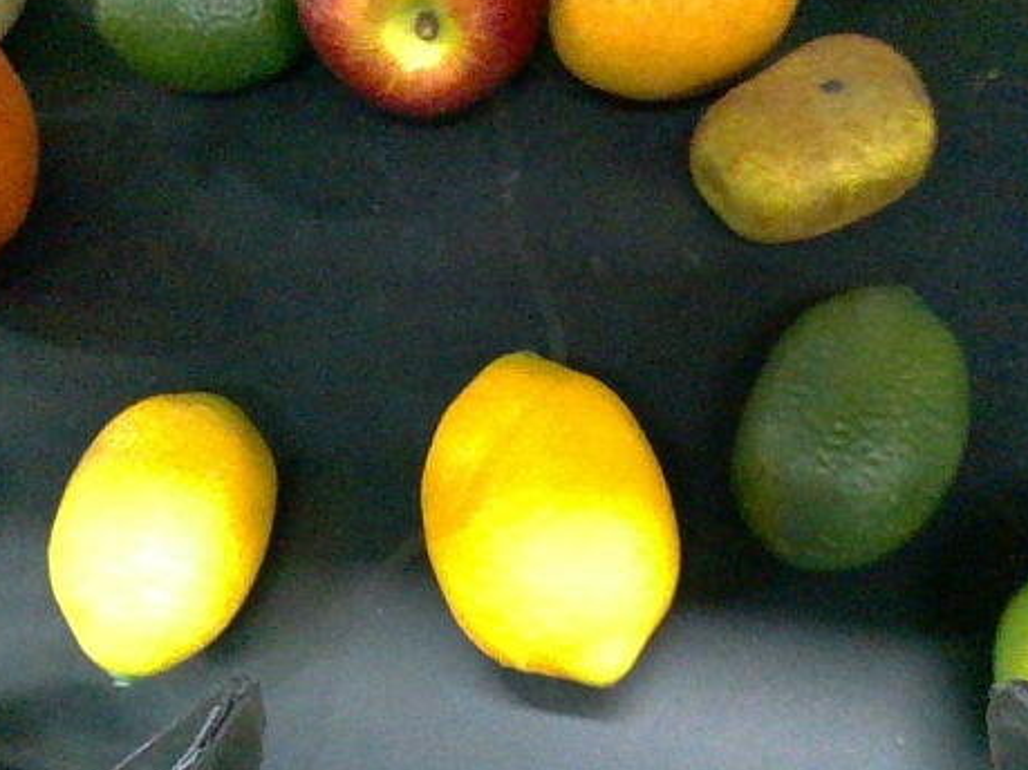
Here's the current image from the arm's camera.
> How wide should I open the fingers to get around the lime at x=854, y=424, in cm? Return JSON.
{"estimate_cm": 5.5}
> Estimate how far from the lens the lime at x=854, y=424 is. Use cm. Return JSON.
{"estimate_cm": 21.5}
